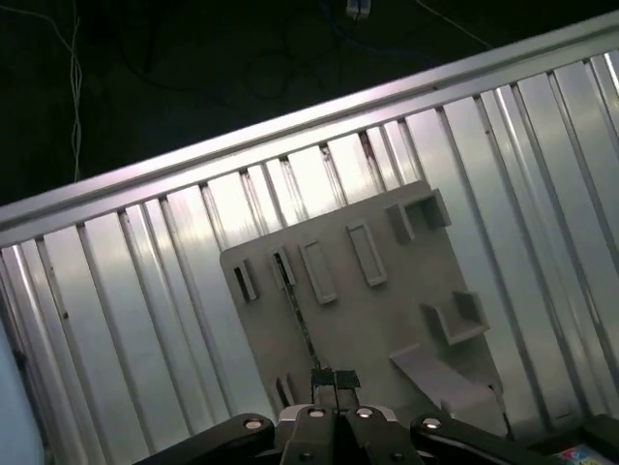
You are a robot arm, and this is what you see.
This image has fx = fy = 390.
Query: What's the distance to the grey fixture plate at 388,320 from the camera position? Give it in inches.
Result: around 13.8 in
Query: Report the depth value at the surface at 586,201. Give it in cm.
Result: around 37.0 cm
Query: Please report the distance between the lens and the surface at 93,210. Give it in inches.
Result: around 13.9 in
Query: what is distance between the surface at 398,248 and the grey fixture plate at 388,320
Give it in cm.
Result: around 6.6 cm
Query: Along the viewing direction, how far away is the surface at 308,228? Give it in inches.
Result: around 13.9 in
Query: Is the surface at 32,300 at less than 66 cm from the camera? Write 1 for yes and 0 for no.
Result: 1
